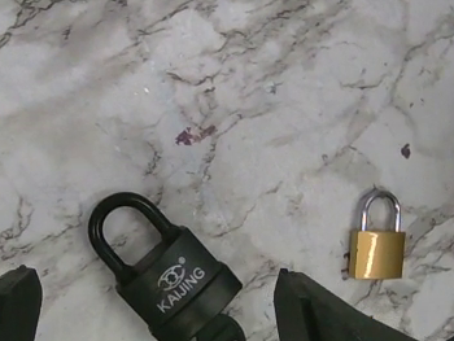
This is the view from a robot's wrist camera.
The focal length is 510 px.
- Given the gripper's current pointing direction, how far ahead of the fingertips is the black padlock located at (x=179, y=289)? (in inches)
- Around 2.6 inches forward.
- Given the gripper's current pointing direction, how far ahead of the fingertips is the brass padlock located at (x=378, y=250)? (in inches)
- Around 4.3 inches forward.
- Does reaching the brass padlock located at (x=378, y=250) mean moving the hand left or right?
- Easy: right.
